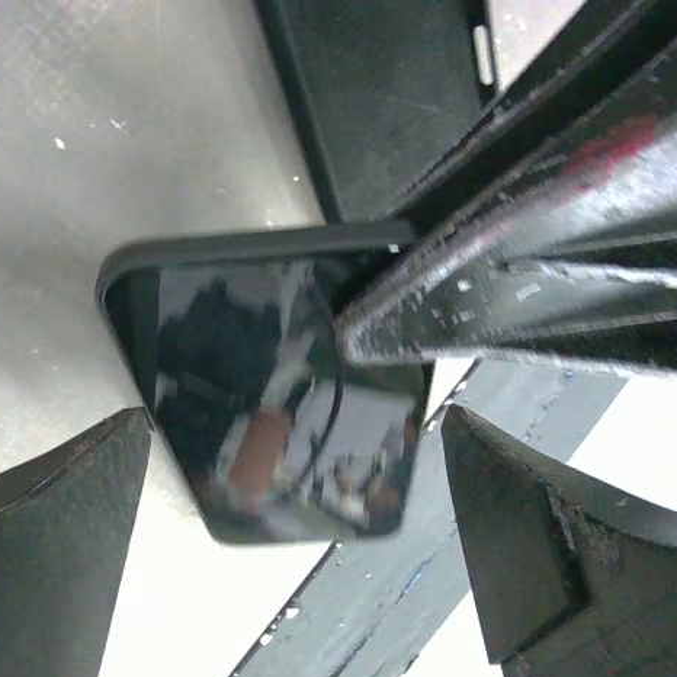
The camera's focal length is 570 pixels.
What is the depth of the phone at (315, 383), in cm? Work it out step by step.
Real size ≈ 7.1 cm
Endpoints: (143, 400), (430, 373)
Apparent size = √((430 - 143)² + (400 - 373)²) = 288 px
Distance from the camera = focal length × real size / apparent size = 570 × 7.1 / 288 = 14.1 cm
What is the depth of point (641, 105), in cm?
7.6
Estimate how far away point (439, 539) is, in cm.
29.5
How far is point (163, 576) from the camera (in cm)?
22.0
